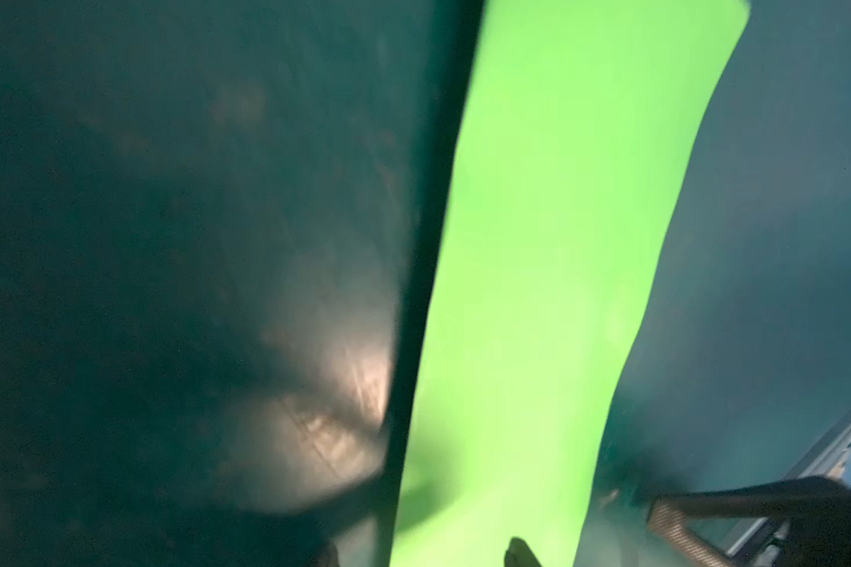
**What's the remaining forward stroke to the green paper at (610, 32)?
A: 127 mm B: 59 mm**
B

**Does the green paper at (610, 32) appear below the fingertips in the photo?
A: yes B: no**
B

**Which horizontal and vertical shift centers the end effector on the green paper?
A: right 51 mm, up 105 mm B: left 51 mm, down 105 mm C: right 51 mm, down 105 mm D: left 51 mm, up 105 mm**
A

